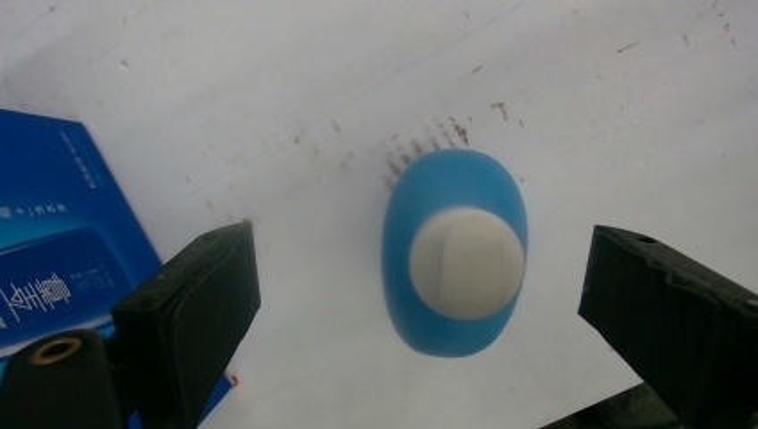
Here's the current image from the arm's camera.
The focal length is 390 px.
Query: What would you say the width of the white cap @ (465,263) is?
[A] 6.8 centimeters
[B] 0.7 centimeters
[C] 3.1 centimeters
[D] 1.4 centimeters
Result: C
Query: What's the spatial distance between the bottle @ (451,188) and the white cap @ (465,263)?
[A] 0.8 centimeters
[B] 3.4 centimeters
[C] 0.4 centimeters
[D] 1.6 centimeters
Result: B
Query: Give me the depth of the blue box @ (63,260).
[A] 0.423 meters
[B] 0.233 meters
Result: B
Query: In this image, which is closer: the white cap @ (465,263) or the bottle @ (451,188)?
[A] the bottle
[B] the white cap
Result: B
